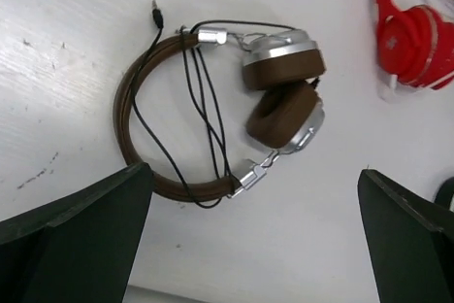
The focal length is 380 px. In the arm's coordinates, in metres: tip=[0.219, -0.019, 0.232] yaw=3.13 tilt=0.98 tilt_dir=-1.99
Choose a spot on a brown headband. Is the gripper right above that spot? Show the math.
Brown headband: pixel (166, 187)
Going straight down, the gripper lands at: (136, 144)
Error right in the picture ≈ 0.020 m
Error up in the picture ≈ -0.038 m
Picture right, in the arm's axes = (cos(yaw), sin(yaw)) = (cos(3.13), sin(3.13)) = (-1.000, 0.012)
Picture up, in the arm's axes = (-sin(yaw), cos(yaw)) = (-0.012, -1.000)
Move = error right × picture right + error up × picture up = 0.020 × (-1.000, 0.012) + (-0.038) × (-0.012, -1.000) = (-0.020, 0.038) m
New position = tip + move = (0.219, -0.019) + (-0.020, 0.038) = (0.199, 0.019) m
Length of the move = √((-0.020)² + 0.038²) = 0.043 m
Lined up (within 0.02 m)? 0.043 ≥ 0.02, so no
